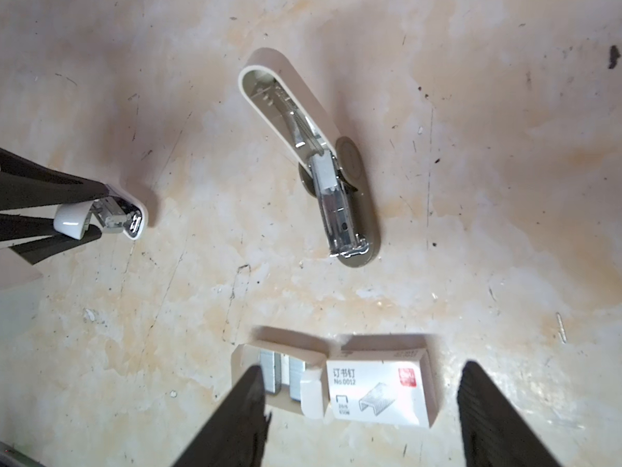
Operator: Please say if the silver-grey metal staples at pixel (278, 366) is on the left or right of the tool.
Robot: left
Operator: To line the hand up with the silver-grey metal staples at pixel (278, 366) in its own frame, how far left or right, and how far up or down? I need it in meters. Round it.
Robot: left by 0.05 metres and down by 0.11 metres
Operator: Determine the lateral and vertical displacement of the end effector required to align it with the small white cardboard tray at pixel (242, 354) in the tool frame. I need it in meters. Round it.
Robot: left by 0.07 metres and down by 0.10 metres
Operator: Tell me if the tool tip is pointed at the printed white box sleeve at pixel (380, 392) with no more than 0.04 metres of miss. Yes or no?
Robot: no
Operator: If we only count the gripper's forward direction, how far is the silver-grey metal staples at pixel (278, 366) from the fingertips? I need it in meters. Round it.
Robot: 0.09 metres
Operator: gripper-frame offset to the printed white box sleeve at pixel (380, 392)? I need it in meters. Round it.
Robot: right by 0.01 metres, down by 0.08 metres and forward by 0.05 metres
